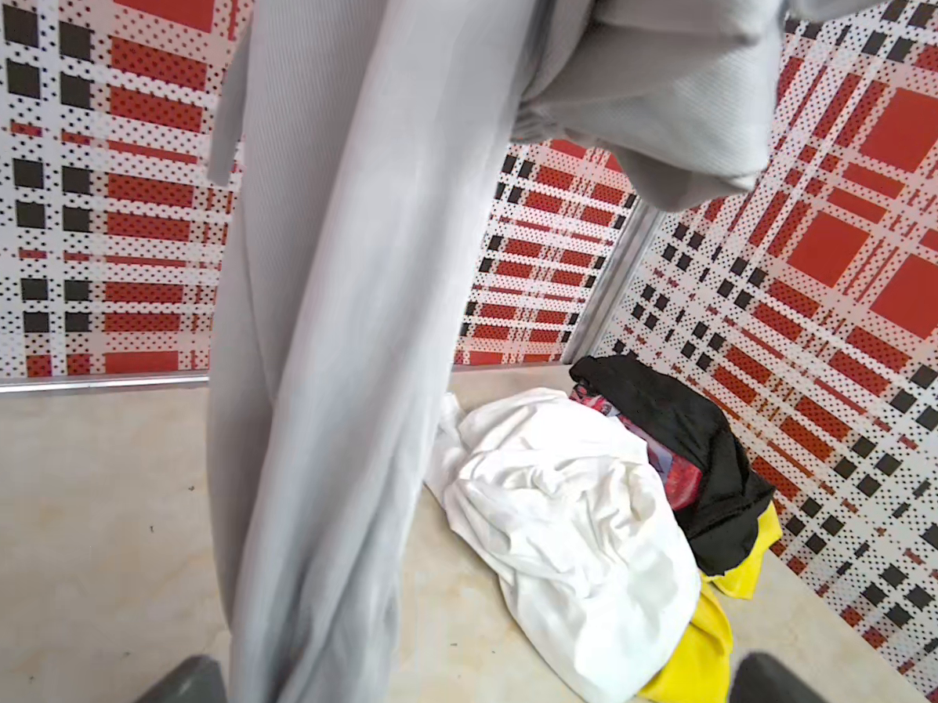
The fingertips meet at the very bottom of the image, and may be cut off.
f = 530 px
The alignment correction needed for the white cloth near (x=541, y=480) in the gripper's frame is 0.063 m right and 0.190 m down.
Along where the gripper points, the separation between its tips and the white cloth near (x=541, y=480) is 0.319 m.
